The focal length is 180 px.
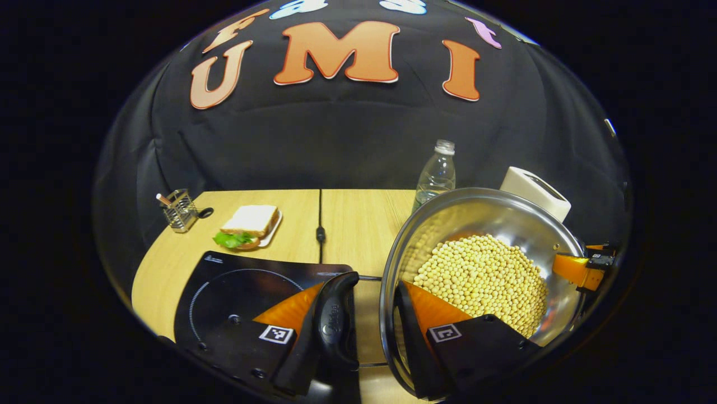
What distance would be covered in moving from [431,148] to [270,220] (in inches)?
21.07

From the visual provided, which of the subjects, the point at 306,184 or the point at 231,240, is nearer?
the point at 231,240

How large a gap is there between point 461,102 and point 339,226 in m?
0.578

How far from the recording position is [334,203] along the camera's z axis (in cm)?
49.3

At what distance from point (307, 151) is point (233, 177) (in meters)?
0.349

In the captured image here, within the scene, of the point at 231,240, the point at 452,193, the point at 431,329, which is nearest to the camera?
the point at 431,329

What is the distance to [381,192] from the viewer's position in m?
0.559

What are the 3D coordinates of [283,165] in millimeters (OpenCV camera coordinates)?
(-264, -154, 578)

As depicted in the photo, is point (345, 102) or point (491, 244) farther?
point (345, 102)

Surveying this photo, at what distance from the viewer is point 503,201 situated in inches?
7.68

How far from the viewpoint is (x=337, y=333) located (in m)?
0.080

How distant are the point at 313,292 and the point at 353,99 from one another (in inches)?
21.56

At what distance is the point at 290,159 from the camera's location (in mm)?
567

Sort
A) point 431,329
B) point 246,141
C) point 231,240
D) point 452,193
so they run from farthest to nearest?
point 246,141, point 231,240, point 452,193, point 431,329

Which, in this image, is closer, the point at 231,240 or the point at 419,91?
the point at 231,240

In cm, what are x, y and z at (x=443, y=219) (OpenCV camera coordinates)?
(10.3, 2.1, 19.7)

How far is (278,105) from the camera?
1.452ft

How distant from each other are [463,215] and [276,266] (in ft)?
0.891

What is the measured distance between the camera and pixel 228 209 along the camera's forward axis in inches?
17.45

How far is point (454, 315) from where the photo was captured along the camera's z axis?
0.079 meters

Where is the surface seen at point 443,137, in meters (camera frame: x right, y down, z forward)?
(0.286, -0.253, 0.513)

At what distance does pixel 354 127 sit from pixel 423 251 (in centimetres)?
46.9

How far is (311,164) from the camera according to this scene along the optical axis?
0.582 metres
